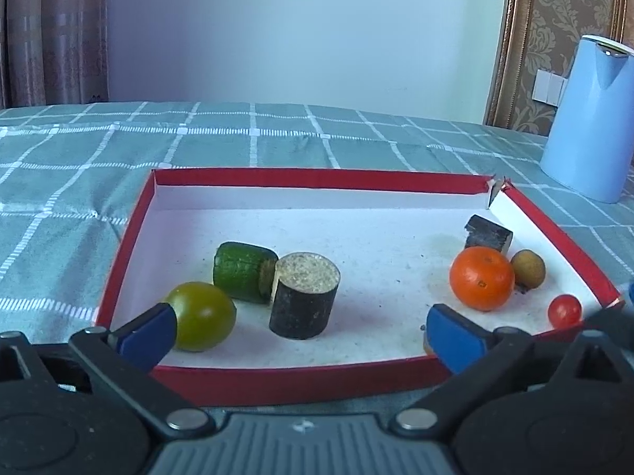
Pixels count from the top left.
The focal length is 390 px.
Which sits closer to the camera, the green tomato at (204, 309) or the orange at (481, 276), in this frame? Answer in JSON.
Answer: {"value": "green tomato"}
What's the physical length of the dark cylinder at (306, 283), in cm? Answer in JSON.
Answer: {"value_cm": 4.6}
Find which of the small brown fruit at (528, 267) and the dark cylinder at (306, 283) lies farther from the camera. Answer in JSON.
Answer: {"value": "small brown fruit"}
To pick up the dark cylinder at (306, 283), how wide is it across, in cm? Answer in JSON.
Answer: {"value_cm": 3.0}
